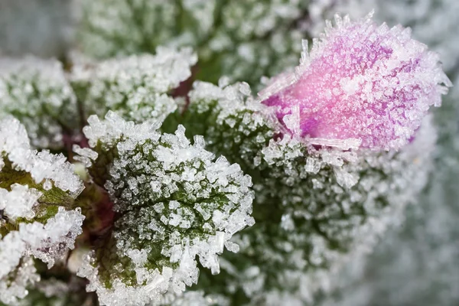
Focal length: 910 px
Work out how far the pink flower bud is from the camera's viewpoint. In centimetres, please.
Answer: 6.4 cm.
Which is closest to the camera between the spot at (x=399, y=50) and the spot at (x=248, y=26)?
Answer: The spot at (x=399, y=50).
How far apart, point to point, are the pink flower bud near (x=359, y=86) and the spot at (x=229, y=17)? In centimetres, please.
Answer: 2.3 cm.
